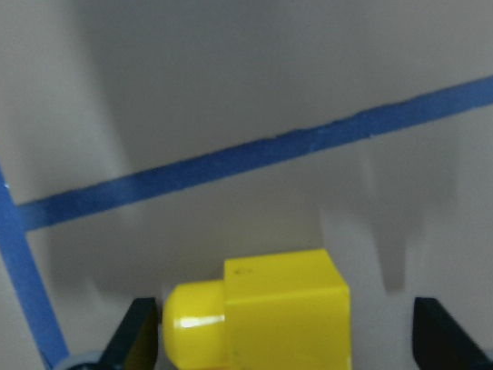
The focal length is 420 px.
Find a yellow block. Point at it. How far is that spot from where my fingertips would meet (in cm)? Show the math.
Where the fingertips would meet: pixel (287, 304), depth ≈ 16.0 cm
Yellow block: pixel (277, 311), depth ≈ 12.7 cm
Ahead = object depth - fingertip depth = 12.7 - 16.0 = -3.3 cm
Right of the fingertips ≈ -0.6 cm
Down from the fingertips ≈ -1.0 cm
Distance = sqrt(ahead^2 + right^2 + down^2) = sqrt((-3.3)^2 + (-0.6)^2 + (-1.0)^2) = 3.5 cm
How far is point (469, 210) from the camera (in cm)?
16.0
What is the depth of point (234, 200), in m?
0.15
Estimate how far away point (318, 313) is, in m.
0.13
